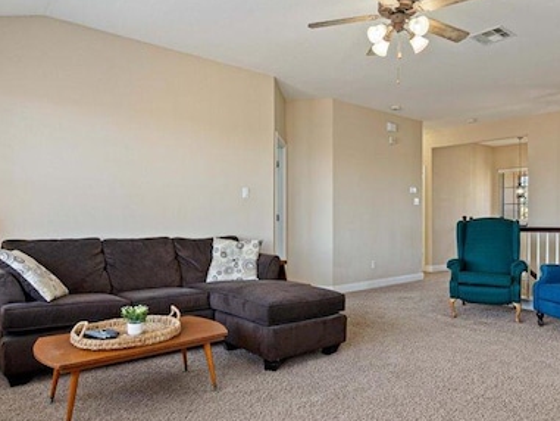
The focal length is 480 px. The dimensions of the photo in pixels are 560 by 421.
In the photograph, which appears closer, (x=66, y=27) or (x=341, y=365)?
(x=341, y=365)

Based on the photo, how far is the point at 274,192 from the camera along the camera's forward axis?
5.75 meters

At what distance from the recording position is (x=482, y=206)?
32.1 feet

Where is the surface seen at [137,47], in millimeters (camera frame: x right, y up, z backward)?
(-1336, 1539, -4683)

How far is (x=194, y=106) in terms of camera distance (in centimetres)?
508

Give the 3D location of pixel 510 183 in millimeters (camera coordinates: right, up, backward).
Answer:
(4926, 580, -9846)

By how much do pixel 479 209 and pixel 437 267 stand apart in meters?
1.58

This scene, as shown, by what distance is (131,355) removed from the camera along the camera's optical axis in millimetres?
2618

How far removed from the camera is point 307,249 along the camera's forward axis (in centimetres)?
675

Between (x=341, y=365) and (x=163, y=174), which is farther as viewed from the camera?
(x=163, y=174)

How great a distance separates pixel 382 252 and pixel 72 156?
15.4 feet

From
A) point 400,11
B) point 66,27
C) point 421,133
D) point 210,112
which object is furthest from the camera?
point 421,133

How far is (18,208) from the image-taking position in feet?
13.4

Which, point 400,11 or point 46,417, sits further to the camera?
point 400,11

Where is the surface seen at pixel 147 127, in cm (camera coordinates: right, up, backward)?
(-126, 80, -475)

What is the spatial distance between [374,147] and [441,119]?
62.5 inches

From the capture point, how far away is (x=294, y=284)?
399 cm

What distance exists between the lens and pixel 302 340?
3.45 metres

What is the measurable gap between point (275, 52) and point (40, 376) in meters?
3.47

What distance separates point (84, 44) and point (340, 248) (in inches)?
158

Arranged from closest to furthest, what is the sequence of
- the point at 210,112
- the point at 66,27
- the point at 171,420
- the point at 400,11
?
the point at 171,420 < the point at 400,11 < the point at 66,27 < the point at 210,112

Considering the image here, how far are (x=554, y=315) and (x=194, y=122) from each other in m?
4.01

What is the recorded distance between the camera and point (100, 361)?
2508 millimetres
